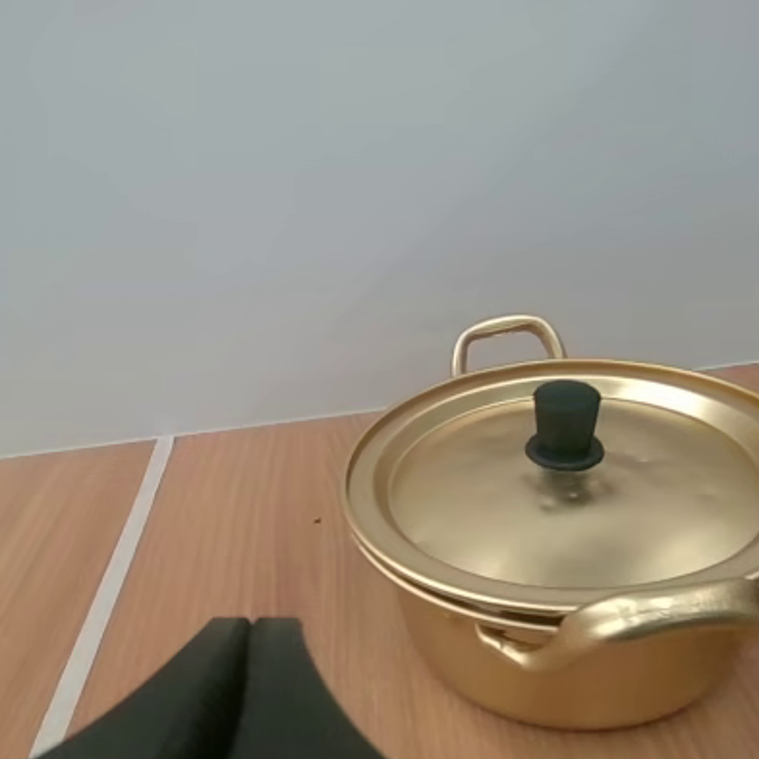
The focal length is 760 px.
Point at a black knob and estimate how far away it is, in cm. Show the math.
Position in the image: (562, 443)
Edges: (564, 381), (564, 470)
Span in pixels = 470 − 381 = 89 px
Actual span ≈ 3.1 cm
Distance = focal length × actual span / span in pixels = 760 × 3.1 / 89 = 26.5 cm
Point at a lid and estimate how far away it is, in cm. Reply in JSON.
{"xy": [545, 487], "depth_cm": 25.9}
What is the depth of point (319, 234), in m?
0.438
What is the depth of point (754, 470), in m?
0.261
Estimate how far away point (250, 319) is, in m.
0.465
